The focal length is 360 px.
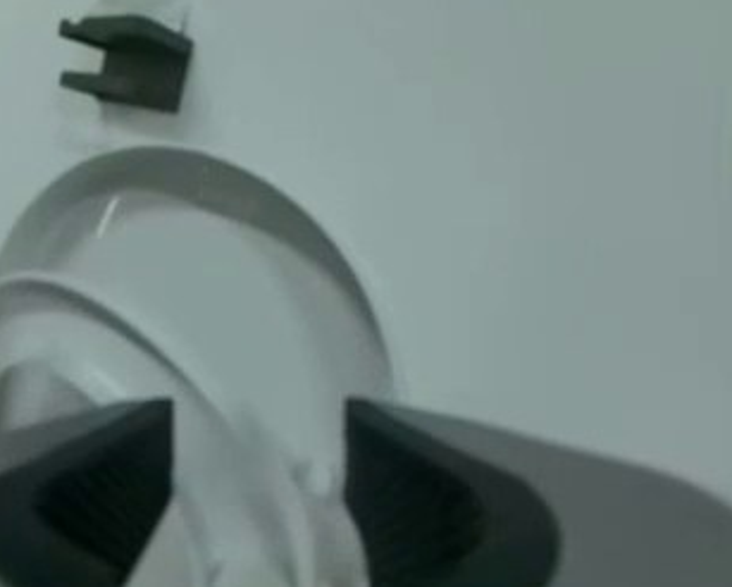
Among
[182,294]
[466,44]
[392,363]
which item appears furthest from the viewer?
[466,44]

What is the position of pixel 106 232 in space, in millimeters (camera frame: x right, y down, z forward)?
(-187, -40, 211)

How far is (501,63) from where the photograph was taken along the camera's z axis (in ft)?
1.01

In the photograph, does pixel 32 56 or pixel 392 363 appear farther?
pixel 32 56

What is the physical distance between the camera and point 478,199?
34.3 cm

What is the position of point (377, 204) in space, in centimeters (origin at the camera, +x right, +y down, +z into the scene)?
(1.4, -8.8, 35.8)

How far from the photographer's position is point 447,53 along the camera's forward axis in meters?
0.31

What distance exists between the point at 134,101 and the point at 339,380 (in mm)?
437

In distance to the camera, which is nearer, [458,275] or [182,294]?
[182,294]

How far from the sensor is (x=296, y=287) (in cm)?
20.7

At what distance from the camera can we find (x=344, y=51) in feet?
1.05

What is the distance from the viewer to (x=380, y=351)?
190 millimetres

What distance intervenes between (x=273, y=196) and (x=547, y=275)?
11.11 inches

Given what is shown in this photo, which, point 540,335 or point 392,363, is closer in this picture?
point 392,363

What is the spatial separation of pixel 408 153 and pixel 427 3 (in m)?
0.16

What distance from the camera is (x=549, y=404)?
14.97 inches

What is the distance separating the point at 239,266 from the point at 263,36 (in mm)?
295

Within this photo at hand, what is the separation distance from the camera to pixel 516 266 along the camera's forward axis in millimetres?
353

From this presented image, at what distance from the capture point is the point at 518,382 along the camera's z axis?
0.38m

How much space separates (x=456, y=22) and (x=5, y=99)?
79.9 centimetres

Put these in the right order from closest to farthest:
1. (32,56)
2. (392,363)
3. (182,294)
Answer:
(392,363)
(182,294)
(32,56)

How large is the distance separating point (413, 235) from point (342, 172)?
95mm

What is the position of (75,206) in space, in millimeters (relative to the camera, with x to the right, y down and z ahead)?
(-213, -60, 201)
